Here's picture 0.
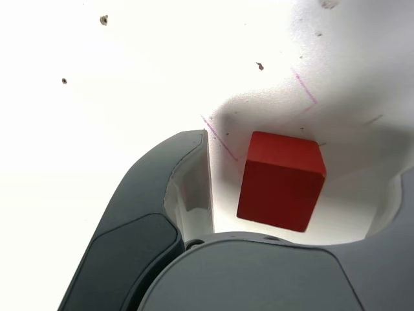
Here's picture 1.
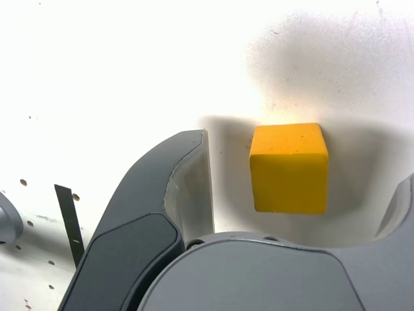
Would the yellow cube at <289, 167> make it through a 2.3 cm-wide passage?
No
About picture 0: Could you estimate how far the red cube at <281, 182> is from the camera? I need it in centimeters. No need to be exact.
Roughly 13 cm
